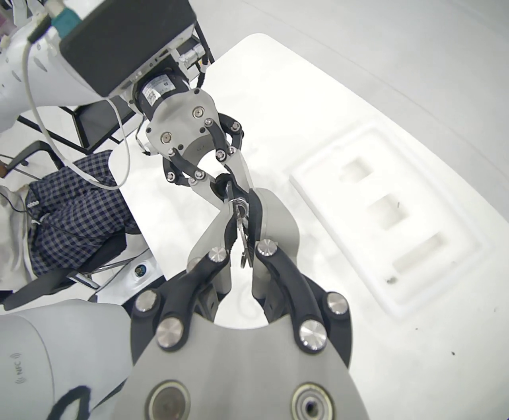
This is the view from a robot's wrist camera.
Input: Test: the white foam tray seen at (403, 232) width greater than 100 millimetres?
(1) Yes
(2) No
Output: 1
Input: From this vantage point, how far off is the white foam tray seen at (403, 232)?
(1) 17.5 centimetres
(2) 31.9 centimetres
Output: 2
